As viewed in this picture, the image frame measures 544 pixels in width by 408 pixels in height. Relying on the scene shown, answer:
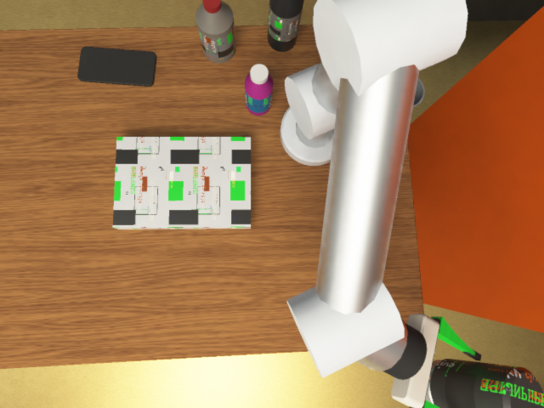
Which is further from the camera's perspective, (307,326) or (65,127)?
(65,127)

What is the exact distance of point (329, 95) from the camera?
1.721 ft

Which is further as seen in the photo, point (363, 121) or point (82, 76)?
point (82, 76)

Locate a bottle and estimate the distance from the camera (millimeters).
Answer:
[258, 90], 709 millimeters

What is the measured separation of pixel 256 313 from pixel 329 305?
0.323m

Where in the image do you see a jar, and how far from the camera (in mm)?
(482, 386), 539 mm

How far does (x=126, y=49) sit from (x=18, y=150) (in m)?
0.285

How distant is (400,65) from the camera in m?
0.374

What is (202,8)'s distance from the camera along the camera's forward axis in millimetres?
702

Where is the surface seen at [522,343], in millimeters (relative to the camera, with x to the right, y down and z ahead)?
(989, 552, 1621)

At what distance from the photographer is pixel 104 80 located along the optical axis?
0.802 meters

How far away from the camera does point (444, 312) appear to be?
5.331ft

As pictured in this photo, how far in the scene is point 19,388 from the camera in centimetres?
152.0

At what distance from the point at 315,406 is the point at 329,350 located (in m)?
1.263

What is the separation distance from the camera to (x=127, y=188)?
2.452 ft

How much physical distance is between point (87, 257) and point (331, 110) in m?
0.518

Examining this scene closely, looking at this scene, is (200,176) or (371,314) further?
(200,176)

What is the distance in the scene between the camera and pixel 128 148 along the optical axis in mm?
758

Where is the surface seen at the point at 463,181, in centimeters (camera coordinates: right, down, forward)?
(55.2, -6.5, 118.1)

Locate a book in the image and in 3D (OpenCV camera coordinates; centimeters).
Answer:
(182, 183), at (-16.5, -3.8, 75.3)
